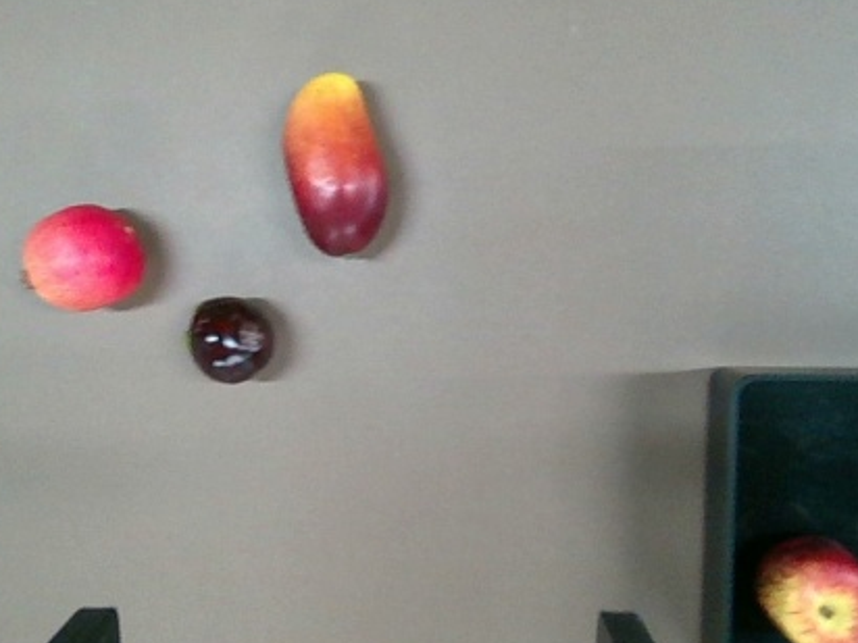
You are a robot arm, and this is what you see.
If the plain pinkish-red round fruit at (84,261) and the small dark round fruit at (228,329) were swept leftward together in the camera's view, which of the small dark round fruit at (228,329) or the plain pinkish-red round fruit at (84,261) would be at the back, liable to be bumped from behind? the small dark round fruit
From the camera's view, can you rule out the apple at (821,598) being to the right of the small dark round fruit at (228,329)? no
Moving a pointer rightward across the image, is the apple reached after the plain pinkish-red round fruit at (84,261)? yes
